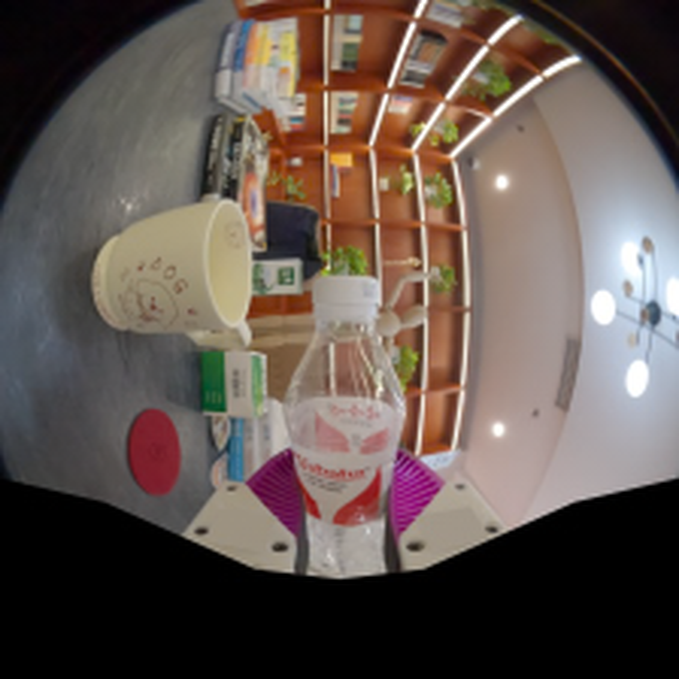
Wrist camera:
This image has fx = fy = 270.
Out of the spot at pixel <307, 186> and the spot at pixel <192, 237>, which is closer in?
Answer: spot at pixel <192, 237>
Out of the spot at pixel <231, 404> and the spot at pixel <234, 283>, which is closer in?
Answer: spot at pixel <234, 283>
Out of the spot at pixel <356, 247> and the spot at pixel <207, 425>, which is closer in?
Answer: spot at pixel <207, 425>
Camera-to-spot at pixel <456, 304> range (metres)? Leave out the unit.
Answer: 2.47
